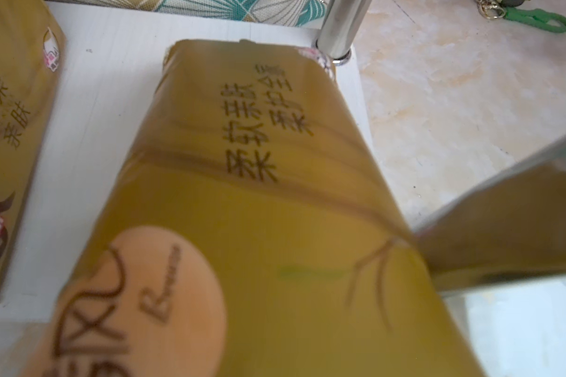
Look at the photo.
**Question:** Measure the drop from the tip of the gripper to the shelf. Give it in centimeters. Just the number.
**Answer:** 6.0

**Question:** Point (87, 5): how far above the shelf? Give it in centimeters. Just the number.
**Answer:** 0.0

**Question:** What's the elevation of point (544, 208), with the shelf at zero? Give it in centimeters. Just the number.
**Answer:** 10.7

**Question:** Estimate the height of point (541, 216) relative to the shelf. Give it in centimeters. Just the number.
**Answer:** 10.6

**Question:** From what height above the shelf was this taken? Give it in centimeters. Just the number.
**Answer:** 16.7

